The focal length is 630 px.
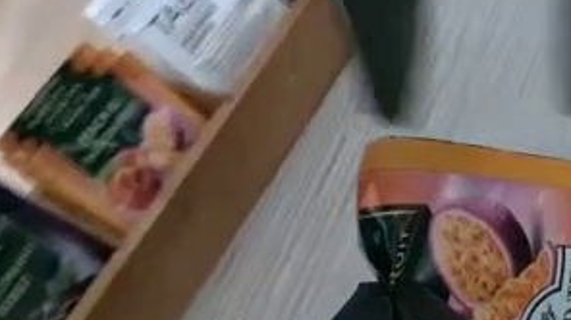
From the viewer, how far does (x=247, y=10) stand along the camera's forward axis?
0.303 meters

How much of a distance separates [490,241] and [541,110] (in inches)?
6.96

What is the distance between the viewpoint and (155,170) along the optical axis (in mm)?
279

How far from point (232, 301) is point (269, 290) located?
1.8cm

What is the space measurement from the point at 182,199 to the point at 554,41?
7.23 inches

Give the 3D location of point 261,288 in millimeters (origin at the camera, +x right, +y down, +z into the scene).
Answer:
(-10, 56, 270)

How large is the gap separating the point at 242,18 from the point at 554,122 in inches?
5.88

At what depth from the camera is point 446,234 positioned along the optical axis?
109mm

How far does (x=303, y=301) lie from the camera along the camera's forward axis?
0.844 ft

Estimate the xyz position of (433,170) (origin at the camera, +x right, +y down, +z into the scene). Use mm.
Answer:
(26, 2, 109)

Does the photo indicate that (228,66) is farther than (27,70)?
No

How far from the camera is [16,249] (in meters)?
0.253

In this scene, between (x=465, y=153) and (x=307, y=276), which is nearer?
(x=465, y=153)

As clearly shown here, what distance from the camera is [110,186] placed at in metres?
0.272

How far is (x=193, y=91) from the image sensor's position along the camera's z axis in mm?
293

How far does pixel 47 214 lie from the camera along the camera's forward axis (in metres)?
0.261

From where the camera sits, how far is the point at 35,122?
0.282m

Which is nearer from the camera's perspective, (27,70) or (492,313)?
(492,313)

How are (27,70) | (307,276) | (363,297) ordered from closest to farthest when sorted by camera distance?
(363,297) → (307,276) → (27,70)

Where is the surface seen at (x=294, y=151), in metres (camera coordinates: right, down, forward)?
(0.005, -0.004, 0.309)

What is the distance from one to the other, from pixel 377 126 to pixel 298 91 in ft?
0.139

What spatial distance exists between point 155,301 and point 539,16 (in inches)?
8.72

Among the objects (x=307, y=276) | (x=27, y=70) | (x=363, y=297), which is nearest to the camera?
(x=363, y=297)
